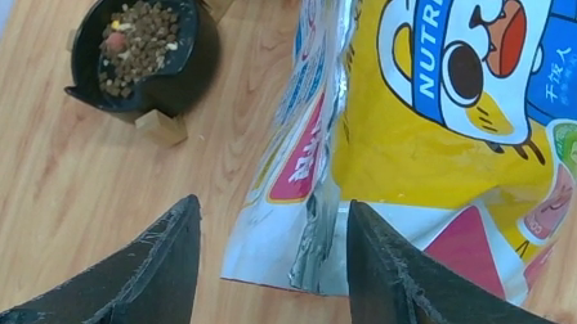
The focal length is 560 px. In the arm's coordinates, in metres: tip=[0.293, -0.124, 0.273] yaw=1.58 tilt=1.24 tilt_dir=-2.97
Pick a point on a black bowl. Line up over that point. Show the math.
Black bowl: pixel (166, 90)
Going straight down, the gripper lands at: (297, 222)
Offset right in the image ≈ -0.189 m
Offset up in the image ≈ 0.149 m
Image right, in the arm's axes = (cos(yaw), sin(yaw)) = (cos(1.58), sin(1.58)) = (-0.009, 1.000)
Image up, in the arm's axes = (-sin(yaw), cos(yaw)) = (-1.000, -0.009)
Move = offset right · image right + offset up · image up = -0.189 · (-0.009, 1.000) + 0.149 · (-1.000, -0.009) = (-0.147, -0.190) m
Goal = tip + move = (0.293, -0.124) + (-0.147, -0.190) = (0.146, -0.314) m
Distance to move = √((-0.147)² + (-0.190)²) = 0.240 m
Lined up to begin with (within 0.02 m)? 0.240 ≥ 0.02, so no
